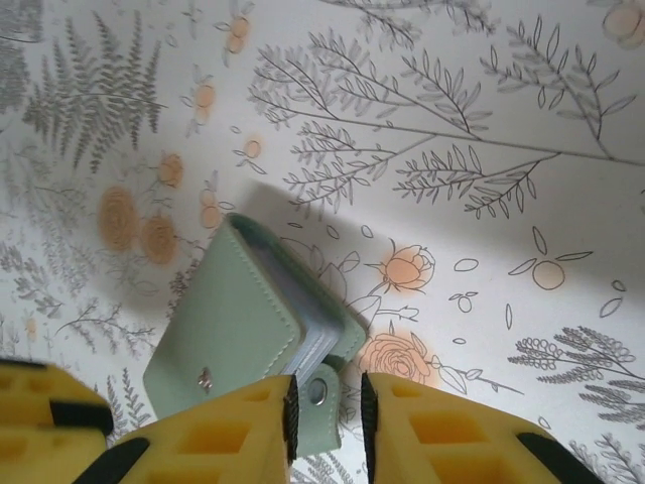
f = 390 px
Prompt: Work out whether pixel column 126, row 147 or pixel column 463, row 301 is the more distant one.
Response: pixel column 126, row 147

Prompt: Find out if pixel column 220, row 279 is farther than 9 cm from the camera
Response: yes

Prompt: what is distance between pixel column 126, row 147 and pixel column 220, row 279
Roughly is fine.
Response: around 13 cm

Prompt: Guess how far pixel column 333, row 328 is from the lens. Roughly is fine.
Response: around 15 cm

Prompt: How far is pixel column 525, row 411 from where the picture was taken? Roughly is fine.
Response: around 13 cm

